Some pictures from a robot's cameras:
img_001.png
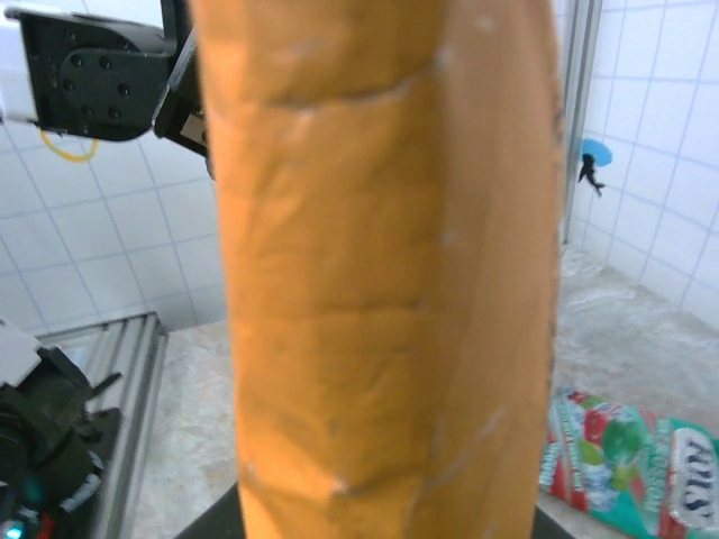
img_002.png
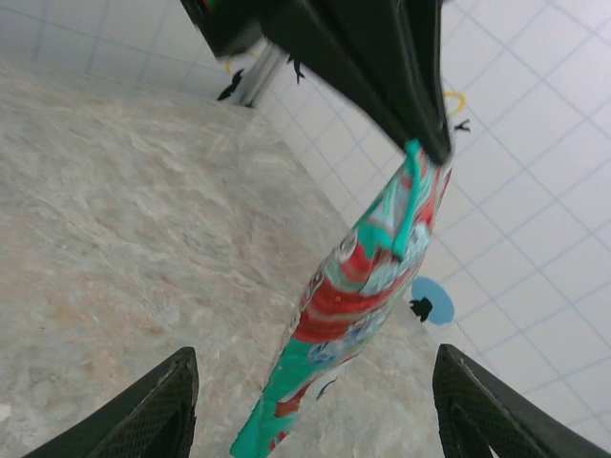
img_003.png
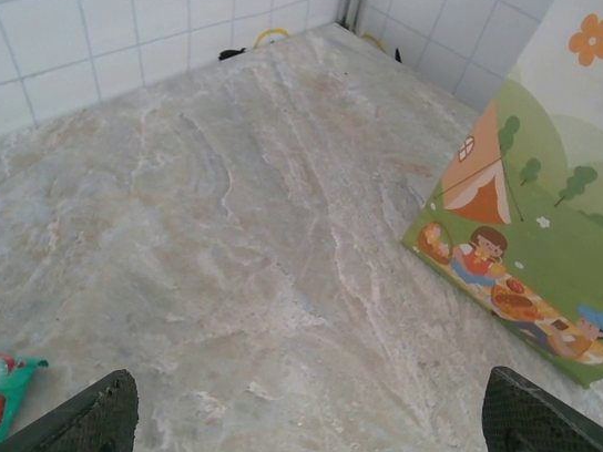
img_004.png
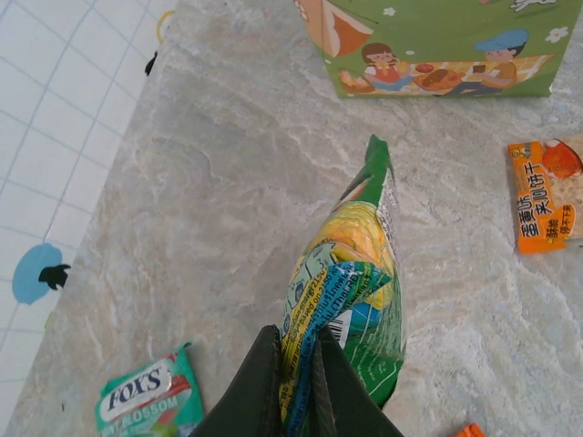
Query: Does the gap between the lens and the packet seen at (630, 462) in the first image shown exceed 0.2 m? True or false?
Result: True
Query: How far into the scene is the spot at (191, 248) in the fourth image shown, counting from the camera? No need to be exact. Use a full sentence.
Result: The z-distance from the camera to the spot at (191, 248) in the fourth image shown is 0.45 m.
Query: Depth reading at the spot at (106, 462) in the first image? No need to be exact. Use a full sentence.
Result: The estimated depth of the spot at (106, 462) in the first image from the camera is 0.45 m.
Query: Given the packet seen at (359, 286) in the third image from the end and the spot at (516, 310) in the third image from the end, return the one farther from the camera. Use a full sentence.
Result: Checking the packet seen at (359, 286) in the third image from the end against the spot at (516, 310) in the third image from the end, the farther from the camera turns out to be the spot at (516, 310) in the third image from the end.
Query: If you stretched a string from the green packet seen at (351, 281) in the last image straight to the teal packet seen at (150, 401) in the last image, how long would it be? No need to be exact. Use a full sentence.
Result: The Euclidean distance from the green packet seen at (351, 281) in the last image to the teal packet seen at (150, 401) in the last image measures 0.37 m.
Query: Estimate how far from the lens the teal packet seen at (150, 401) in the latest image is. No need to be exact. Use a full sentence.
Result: The teal packet seen at (150, 401) in the latest image is at a depth of 0.37 m.
